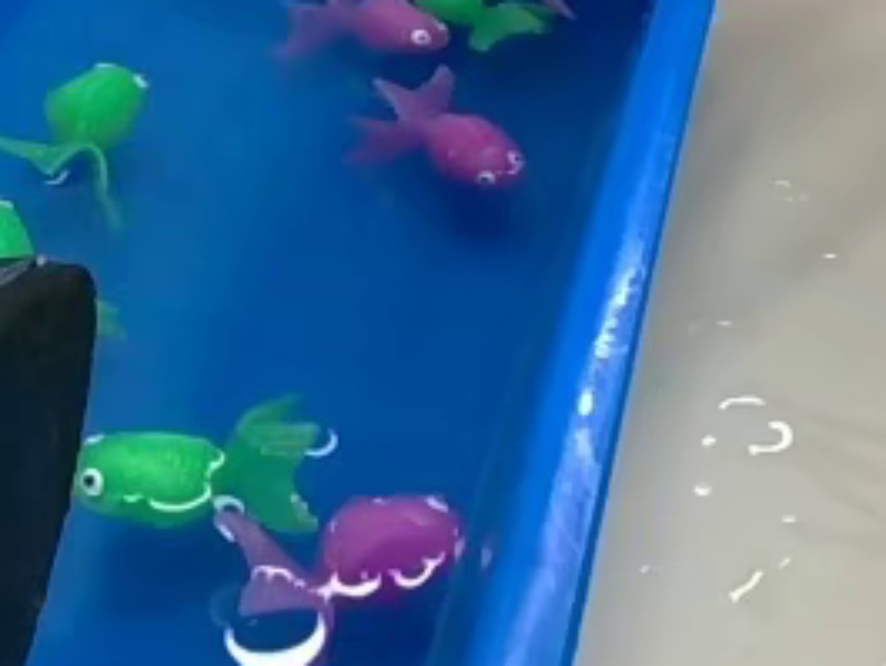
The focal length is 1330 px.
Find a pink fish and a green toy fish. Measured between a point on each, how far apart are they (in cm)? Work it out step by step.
Pink fish: at (386, 25), depth ≈ 31.0 cm
Green toy fish: at (88, 112), depth ≈ 26.4 cm
Difference across the image ≈ 6.1 cm
Depth difference = 31.0 - 26.4 = 4.6 cm
Total distance = √(difference across the image² + depth difference²) = √(6.1² + 4.6²) = 7.6 cm
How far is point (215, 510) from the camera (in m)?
0.207
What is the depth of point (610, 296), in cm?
18.2
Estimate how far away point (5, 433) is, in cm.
7.7
